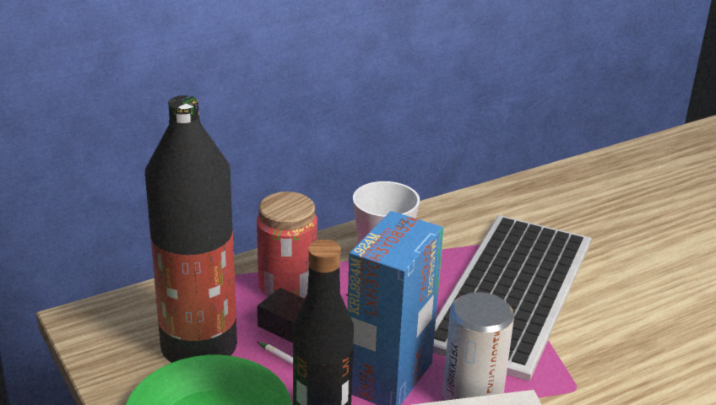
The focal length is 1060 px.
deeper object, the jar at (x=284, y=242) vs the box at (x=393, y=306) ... The jar
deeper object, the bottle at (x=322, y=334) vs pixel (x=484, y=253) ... Pixel (x=484, y=253)
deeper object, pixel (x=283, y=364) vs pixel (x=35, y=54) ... Pixel (x=35, y=54)
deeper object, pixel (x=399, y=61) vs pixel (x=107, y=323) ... Pixel (x=399, y=61)
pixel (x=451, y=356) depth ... 1.11 m
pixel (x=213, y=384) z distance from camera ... 1.16 m
